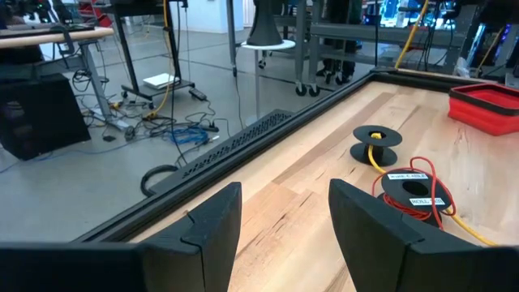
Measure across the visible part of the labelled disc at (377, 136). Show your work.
Actual span ≈ 6.4 cm
Edges: (355, 136), (401, 136)
Apparent span = 401 − 355 = 46 px
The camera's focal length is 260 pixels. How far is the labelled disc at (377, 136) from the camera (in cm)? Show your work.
Depth = focal length × actual span ÷ apparent span = 260 × 6.4 ÷ 46 = 36.2 cm
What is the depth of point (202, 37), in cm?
519.5
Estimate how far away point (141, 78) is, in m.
2.97
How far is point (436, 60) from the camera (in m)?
2.05
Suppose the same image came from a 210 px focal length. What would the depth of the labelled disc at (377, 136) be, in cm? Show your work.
Depth = focal length × actual span ÷ apparent span = 210 × 6.4 ÷ 46 = 29.2 cm
